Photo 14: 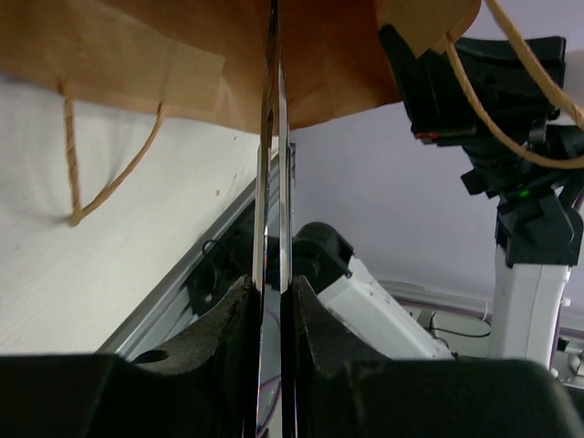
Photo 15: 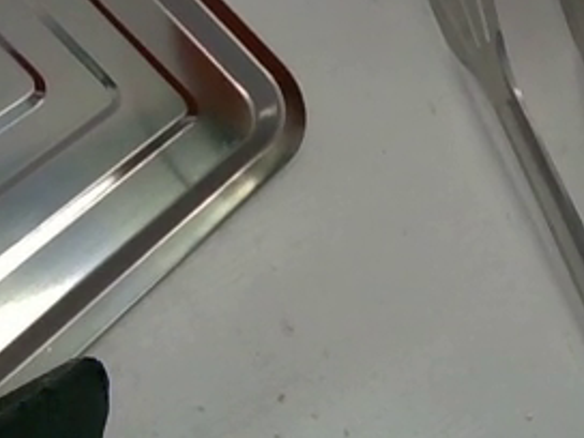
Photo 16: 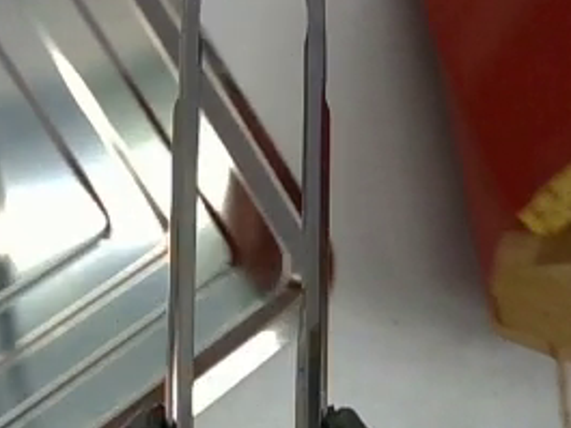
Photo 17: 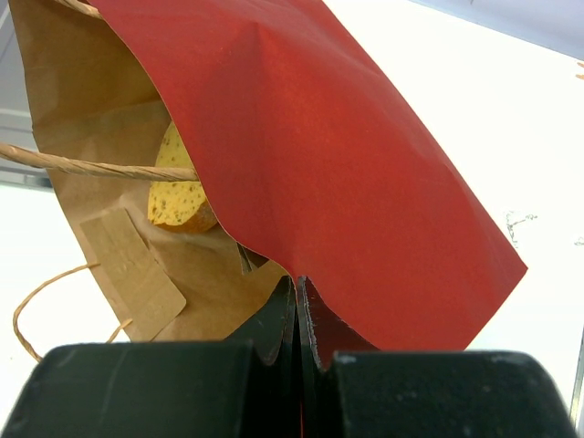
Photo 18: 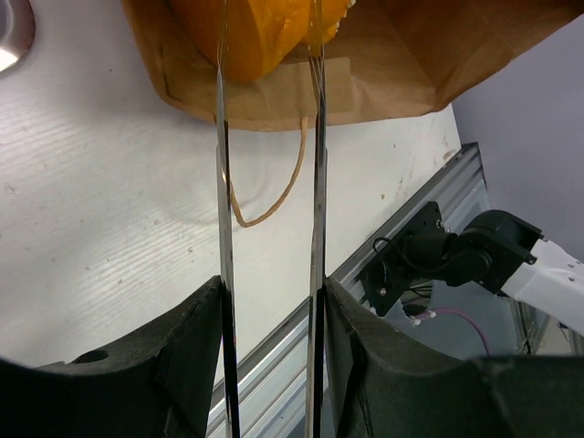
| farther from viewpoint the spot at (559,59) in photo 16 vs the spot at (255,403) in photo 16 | the spot at (255,403) in photo 16 |
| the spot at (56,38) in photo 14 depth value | 18.6 cm |
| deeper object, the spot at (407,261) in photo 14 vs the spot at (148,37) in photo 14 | the spot at (407,261) in photo 14 |
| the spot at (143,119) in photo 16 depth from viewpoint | 39.1 cm |
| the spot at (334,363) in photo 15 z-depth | 36.0 cm |
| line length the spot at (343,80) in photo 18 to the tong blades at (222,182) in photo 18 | 12.9 cm |
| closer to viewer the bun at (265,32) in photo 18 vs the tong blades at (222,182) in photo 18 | the bun |
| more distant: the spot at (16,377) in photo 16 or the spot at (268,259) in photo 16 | the spot at (268,259) in photo 16 |
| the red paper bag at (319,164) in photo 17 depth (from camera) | 16.7 cm |
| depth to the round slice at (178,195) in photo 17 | 30.9 cm |
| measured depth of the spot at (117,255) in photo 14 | 27.4 cm |
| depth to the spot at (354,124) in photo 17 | 18.6 cm |
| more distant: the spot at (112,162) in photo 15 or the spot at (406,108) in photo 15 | the spot at (406,108) in photo 15 |
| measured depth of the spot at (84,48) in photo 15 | 36.7 cm |
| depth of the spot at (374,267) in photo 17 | 16.9 cm |
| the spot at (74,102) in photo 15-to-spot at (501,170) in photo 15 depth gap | 7.0 cm |
